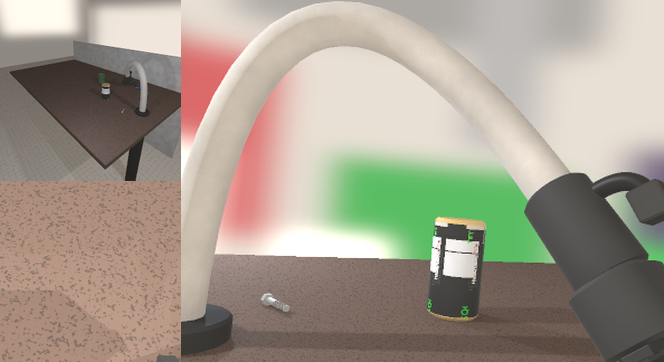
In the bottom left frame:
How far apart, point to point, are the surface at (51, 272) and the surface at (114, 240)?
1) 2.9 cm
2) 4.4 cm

2

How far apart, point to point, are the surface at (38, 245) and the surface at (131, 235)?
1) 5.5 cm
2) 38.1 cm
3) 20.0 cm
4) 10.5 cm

1

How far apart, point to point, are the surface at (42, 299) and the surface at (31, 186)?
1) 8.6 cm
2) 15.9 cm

1

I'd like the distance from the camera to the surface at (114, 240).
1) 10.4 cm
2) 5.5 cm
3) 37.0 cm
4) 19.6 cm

4

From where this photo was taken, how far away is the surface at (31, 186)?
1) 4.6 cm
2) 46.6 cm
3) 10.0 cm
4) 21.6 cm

4

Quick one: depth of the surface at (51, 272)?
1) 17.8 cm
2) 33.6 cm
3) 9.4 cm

1

